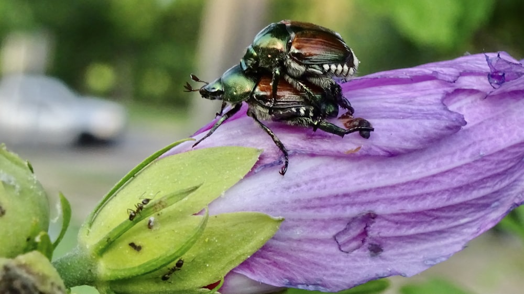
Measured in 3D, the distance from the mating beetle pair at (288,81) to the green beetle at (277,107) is 0.4cm.
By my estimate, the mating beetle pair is 6.7cm from the camera.
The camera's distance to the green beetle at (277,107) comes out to 6.4cm.
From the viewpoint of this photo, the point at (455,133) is 6.2cm away.
